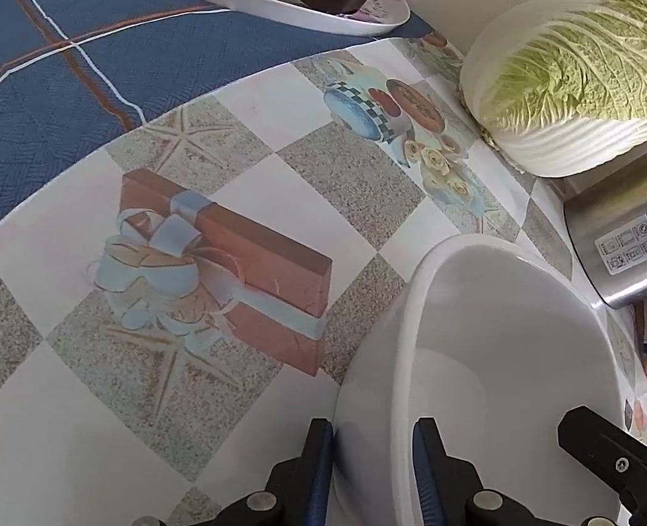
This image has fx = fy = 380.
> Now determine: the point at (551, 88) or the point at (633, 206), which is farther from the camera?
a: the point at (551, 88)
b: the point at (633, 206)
b
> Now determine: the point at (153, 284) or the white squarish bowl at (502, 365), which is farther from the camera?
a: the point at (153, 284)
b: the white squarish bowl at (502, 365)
b
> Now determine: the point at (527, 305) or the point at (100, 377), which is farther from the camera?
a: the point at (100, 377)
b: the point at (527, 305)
b
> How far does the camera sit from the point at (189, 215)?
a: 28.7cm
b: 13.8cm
b
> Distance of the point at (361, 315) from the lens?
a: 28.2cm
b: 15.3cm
b
